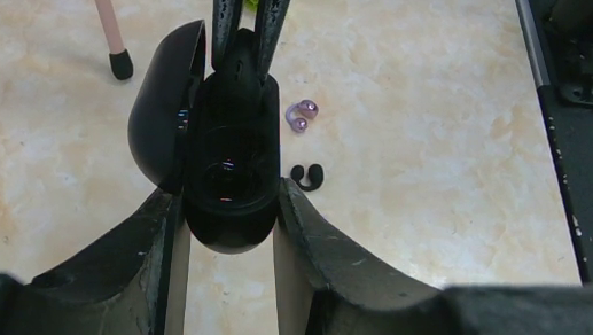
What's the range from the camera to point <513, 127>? 47.6 centimetres.
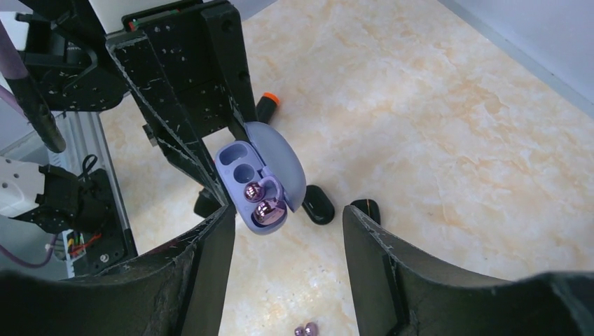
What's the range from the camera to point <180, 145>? 21.0 centimetres.
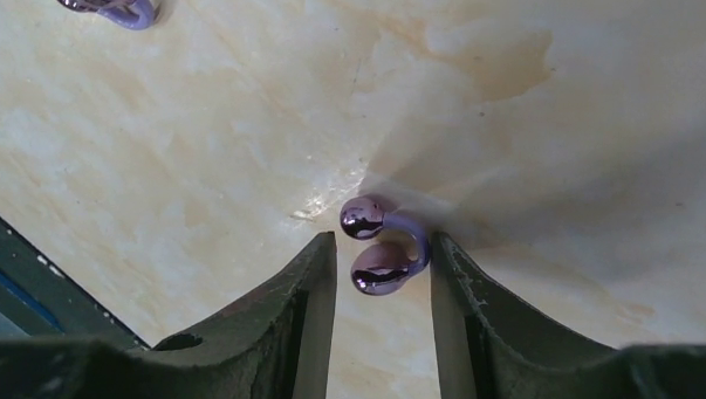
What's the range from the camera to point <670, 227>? 11.3 centimetres.
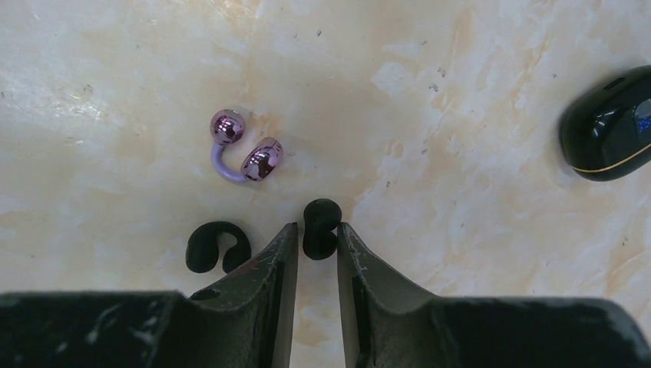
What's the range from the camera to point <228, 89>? 12.4 centimetres.
